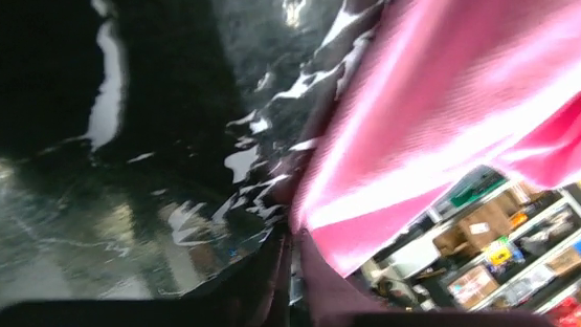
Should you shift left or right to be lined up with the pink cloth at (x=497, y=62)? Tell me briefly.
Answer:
Relative to the end effector, the pink cloth at (x=497, y=62) falls on the right.
